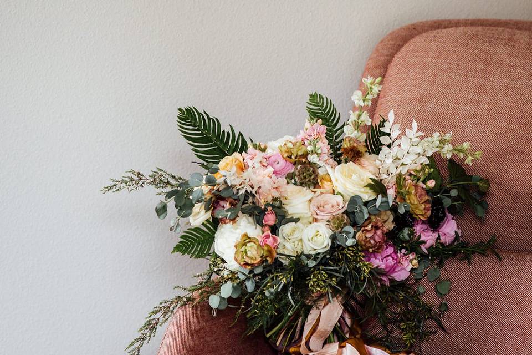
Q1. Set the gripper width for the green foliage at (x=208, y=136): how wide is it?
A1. 0.07 metres

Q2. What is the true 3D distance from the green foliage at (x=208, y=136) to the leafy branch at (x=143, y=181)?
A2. 0.14 metres

